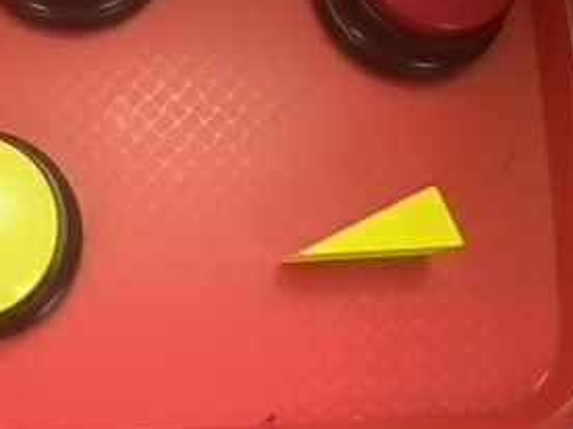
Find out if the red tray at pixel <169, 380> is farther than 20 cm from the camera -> yes
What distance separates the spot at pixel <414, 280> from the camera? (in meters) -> It's roughly 0.316 m from the lens.
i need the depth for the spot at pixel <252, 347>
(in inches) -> It's 11.5 in away.
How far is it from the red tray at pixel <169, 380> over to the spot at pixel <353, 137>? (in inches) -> The distance is about 5.3 in.
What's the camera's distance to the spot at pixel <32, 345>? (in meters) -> Its depth is about 0.269 m.
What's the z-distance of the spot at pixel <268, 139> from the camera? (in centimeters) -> The camera is 31.2 cm from the spot at pixel <268, 139>.
